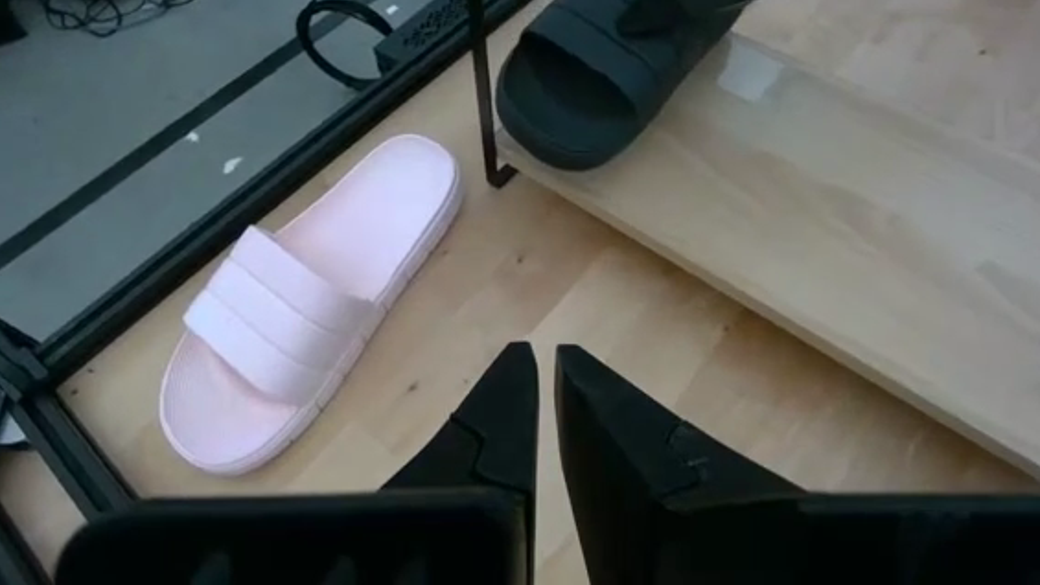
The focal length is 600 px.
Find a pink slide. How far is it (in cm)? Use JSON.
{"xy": [286, 315], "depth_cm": 33.1}
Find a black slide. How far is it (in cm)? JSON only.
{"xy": [621, 35], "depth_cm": 34.4}
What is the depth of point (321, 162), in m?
0.452
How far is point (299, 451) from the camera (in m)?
0.348
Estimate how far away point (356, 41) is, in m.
1.788
